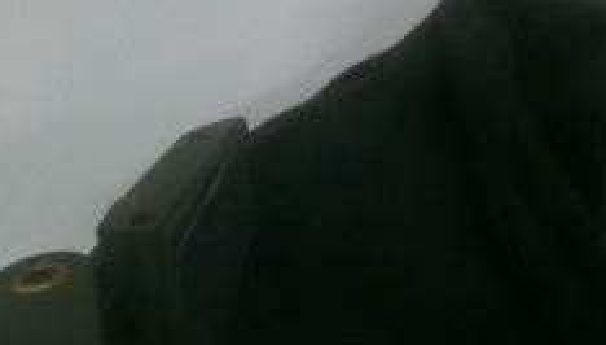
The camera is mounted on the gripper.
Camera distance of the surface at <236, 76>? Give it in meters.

Estimated at 0.192m.

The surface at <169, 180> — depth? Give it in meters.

The camera is 0.080m from the surface at <169, 180>.

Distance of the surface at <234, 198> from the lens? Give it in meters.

Roughly 0.088m.

